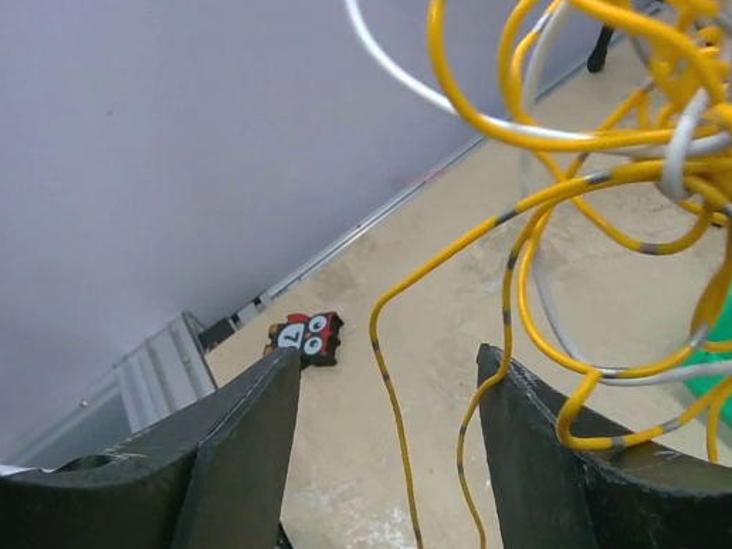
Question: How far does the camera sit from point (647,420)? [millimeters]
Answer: 365 mm

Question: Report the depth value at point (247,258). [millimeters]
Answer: 609 mm

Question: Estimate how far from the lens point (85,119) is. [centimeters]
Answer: 46.6 cm

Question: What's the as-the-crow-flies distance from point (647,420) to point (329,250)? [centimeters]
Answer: 36.6 cm

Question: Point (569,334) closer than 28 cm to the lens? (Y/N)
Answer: N

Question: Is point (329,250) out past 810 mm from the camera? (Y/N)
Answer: N

